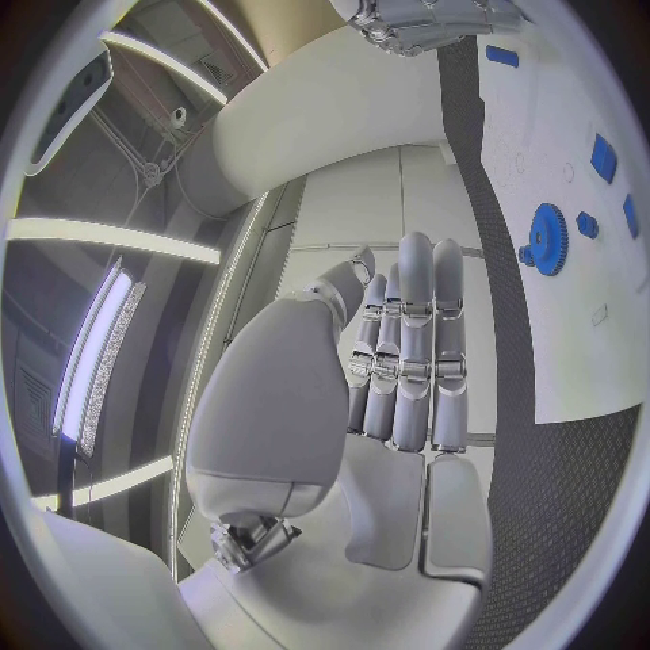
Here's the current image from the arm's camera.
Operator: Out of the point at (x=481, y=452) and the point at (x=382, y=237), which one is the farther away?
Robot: the point at (x=382, y=237)
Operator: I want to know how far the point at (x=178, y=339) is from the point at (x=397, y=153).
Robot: 7.9 ft
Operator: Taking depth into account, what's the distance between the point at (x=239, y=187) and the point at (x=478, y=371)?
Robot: 6.5 ft
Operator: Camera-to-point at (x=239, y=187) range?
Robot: 4.2 ft
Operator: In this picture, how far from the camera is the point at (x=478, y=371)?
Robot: 2.6 ft
